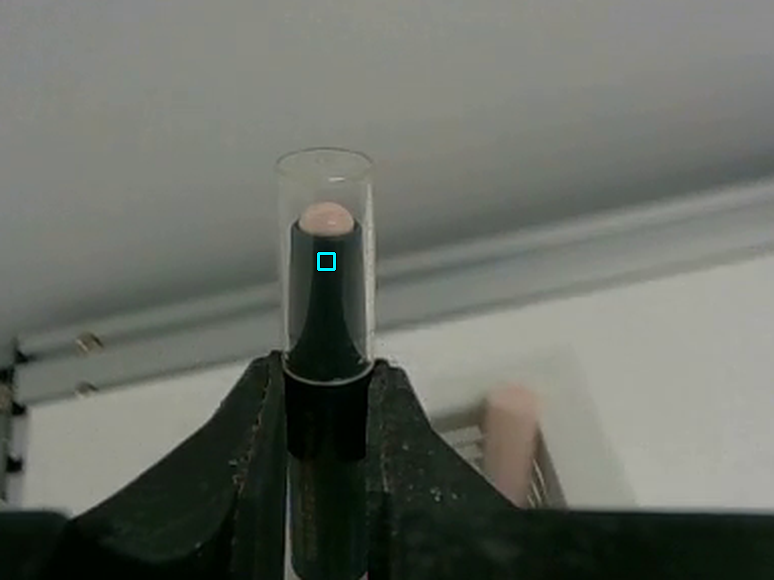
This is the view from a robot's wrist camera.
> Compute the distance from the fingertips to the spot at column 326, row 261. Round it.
0.03 m.
